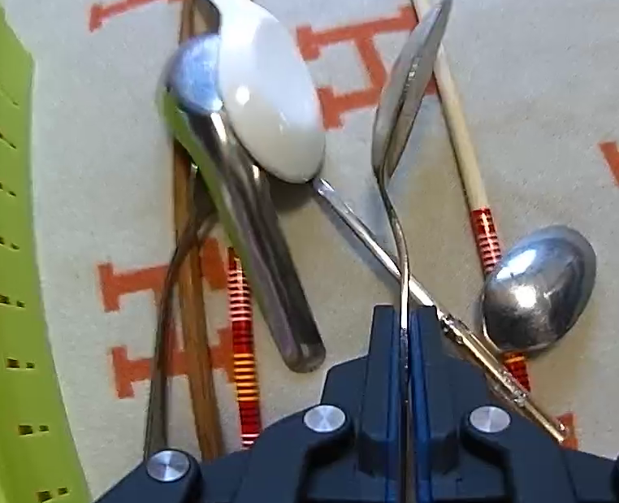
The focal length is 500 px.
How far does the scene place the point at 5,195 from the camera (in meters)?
0.156

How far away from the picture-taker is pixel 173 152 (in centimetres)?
17.0

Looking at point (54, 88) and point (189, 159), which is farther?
point (54, 88)

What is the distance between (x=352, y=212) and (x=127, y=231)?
7.8cm

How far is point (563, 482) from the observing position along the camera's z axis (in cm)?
6.2

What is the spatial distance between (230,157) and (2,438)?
0.347 ft

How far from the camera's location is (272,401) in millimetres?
145

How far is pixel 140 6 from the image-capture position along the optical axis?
7.48 inches

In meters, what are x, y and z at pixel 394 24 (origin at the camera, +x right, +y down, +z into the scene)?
(0.029, -0.083, 0.168)

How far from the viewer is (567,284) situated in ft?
0.430

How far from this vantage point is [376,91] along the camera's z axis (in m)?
0.163

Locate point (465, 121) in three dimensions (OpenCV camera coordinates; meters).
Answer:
(0.050, -0.042, 0.154)

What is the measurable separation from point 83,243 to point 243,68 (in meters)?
0.085

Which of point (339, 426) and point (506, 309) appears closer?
point (339, 426)

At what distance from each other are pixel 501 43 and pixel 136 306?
156 millimetres

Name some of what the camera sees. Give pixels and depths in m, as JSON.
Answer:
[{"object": "green tray", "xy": [15, 263], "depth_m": 0.154}, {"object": "big steel spoon", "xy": [226, 172], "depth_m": 0.138}, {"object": "white ceramic spoon", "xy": [266, 101], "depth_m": 0.136}, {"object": "metal spoon", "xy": [408, 84], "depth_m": 0.129}, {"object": "long slim handle", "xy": [397, 263], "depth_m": 0.147}]

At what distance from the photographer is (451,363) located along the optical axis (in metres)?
0.097

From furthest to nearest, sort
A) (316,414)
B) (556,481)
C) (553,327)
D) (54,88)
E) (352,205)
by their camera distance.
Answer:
(54,88), (352,205), (553,327), (316,414), (556,481)
